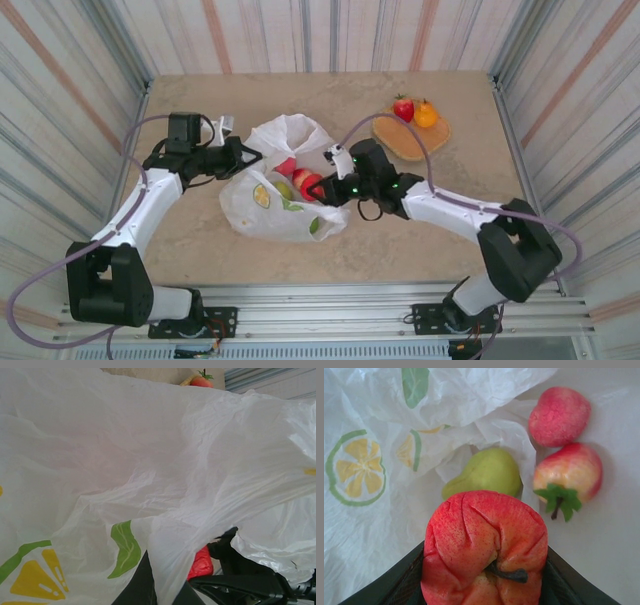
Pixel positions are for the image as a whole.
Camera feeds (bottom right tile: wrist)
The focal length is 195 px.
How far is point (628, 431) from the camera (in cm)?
20.1
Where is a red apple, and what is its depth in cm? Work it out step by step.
Location: (484, 541)
Opposite edges: (424, 547), (547, 547)
Size in the image = 547 - 424 = 123 px
Actual size: about 4.9 cm
Depth = focal length * actual size / size in the image = 195 * 4.9 / 123 = 7.8 cm
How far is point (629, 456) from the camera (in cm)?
19.2
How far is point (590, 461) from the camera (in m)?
0.16
